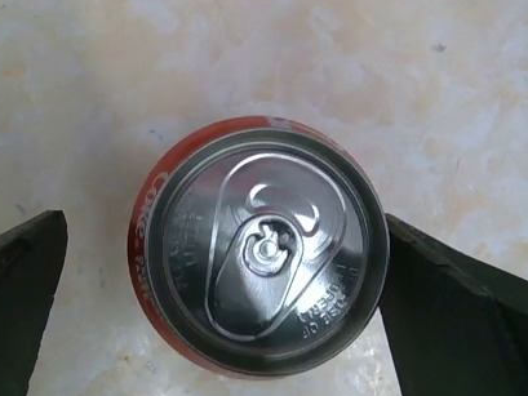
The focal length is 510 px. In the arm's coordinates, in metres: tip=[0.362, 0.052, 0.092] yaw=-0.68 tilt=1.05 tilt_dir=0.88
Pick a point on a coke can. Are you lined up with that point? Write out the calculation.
Coke can: pixel (257, 247)
Where the gripper would land if lowered vertically: (216, 226)
Offset right in the image ≈ 0.009 m
Offset up in the image ≈ -0.006 m
Image right, in the arm's axes = (cos(yaw), sin(yaw)) = (cos(-0.68), sin(-0.68)) = (0.778, -0.629)
Image up, in the arm's axes = (-sin(yaw), cos(yaw)) = (0.629, 0.778)
Move = offset right × image right + offset up × image up = 0.009 × (0.778, -0.629) + (-0.006) × (0.629, 0.778) = (0.003, -0.010) m
Target = tip + move = (0.362, 0.052) + (0.003, -0.010) = (0.365, 0.042) m
Distance to move = √(0.003² + (-0.010)²) = 0.010 m
Lined up (within 0.02 m)? 0.010 < 0.02, so yes
